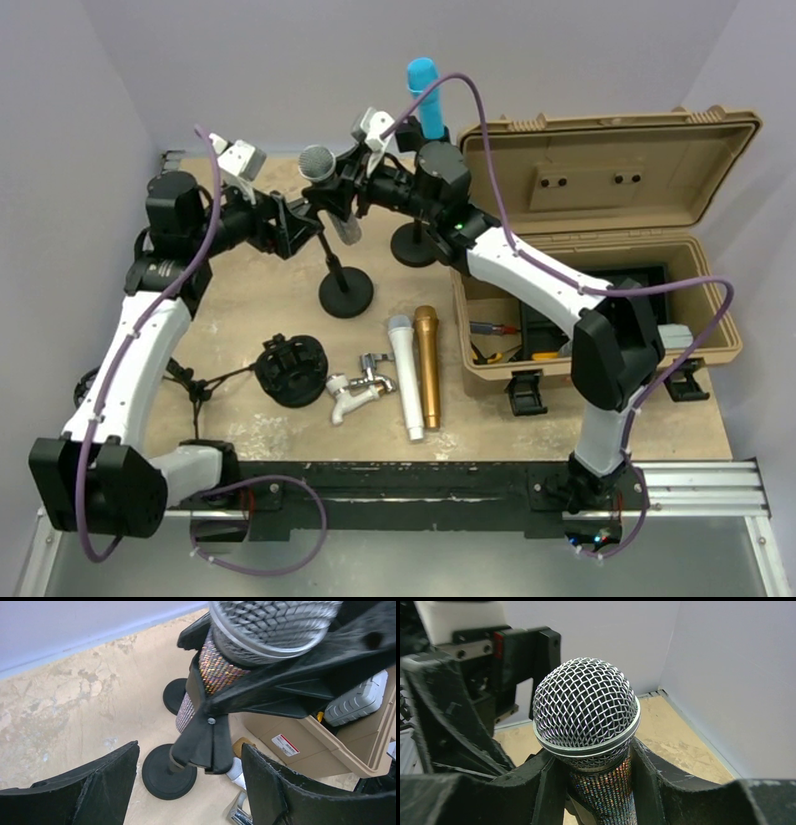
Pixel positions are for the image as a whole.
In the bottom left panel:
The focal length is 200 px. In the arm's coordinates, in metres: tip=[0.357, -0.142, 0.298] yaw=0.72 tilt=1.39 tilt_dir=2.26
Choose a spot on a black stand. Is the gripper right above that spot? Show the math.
Black stand: pixel (205, 741)
Going straight down, the gripper lands at: (190, 747)
Error right in the picture ≈ 0.003 m
Error up in the picture ≈ -0.010 m, after correcting for the viewing angle (in raw pixels, the point is above the landing spot)
Picture right, in the arm's axes = (cos(yaw), sin(yaw)) = (cos(0.72), sin(0.72)) = (0.752, 0.659)
Picture up, in the arm's axes = (-sin(yaw), cos(yaw)) = (-0.659, 0.752)
Move = error right × picture right + error up × picture up = 0.003 × (0.752, 0.659) + (-0.010) × (-0.659, 0.752) = (0.009, -0.006) m
New position = tip + move = (0.357, -0.142) + (0.009, -0.006) = (0.366, -0.148) m
Distance to move = √(0.009² + (-0.006)²) = 0.011 m
Lined up (within 0.02 m)? 0.011 < 0.02, so yes
